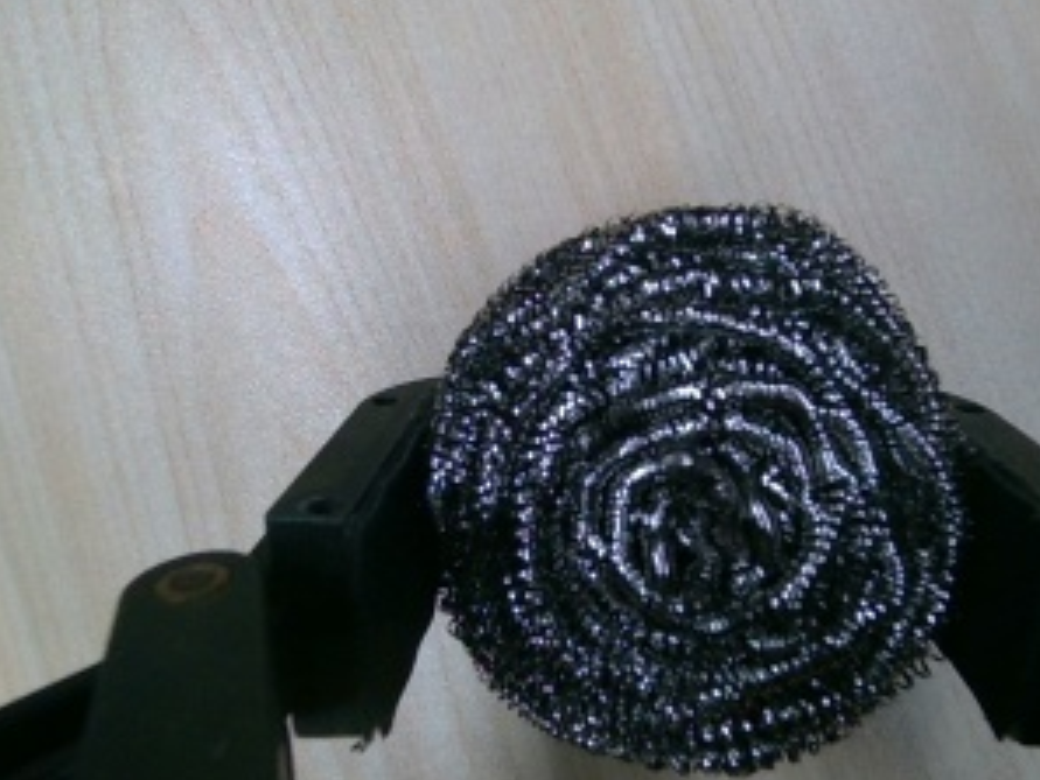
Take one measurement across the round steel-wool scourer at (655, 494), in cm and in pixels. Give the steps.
Real size ≈ 4.8 cm
Edges: (440, 513), (949, 469)
Apparent size = sqrt((949 - 440)^2 + (513 - 469)^2) = 511 px
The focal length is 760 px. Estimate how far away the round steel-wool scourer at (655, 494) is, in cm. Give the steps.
Distance from the camera = focal length * real size / apparent size = 760 * 4.8 / 511 = 7.1 cm
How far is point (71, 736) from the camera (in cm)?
6.2
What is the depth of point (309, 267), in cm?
11.4
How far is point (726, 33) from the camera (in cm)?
11.3
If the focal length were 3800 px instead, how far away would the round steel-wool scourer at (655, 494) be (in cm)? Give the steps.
Distance from the camera = focal length * real size / apparent size = 3800 * 4.8 / 511 = 35.7 cm
